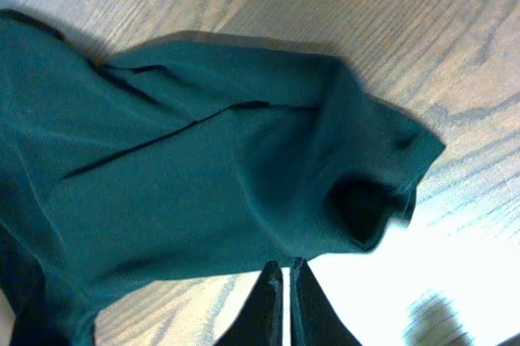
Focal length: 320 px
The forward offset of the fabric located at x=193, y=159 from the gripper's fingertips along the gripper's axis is 0.212 meters.
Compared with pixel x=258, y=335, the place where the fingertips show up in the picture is higher.
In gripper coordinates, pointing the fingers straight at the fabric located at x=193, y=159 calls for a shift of 0.088 meters to the left and 0.050 meters down.
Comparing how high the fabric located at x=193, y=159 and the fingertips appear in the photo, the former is higher.
